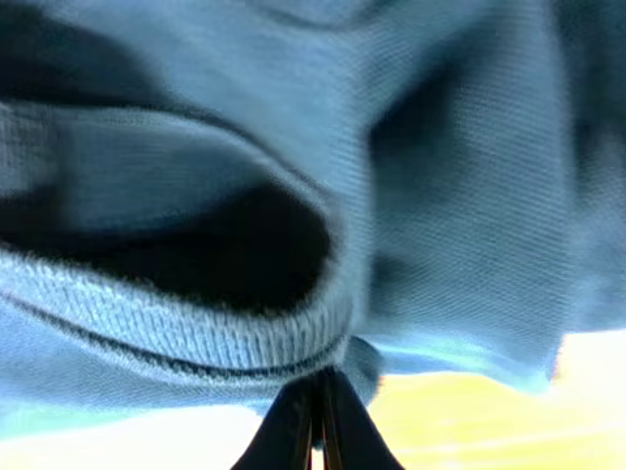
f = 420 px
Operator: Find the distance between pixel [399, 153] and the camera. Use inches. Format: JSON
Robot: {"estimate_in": 3.8}
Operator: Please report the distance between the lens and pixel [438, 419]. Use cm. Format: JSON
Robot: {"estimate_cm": 23.4}
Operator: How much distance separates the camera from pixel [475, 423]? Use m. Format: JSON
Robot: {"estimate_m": 0.236}
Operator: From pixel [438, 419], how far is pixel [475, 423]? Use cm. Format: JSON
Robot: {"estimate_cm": 2.2}
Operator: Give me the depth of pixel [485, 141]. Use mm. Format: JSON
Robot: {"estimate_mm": 91}
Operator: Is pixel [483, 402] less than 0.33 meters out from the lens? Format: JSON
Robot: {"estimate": true}
